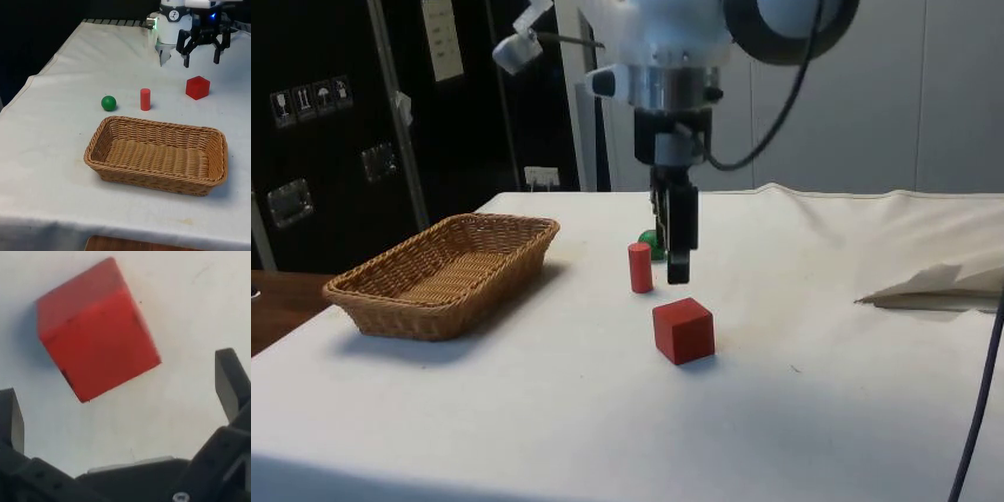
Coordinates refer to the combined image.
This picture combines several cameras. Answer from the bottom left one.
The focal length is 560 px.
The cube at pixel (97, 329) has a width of 2.0 inches.
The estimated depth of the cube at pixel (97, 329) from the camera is 11.3 inches.
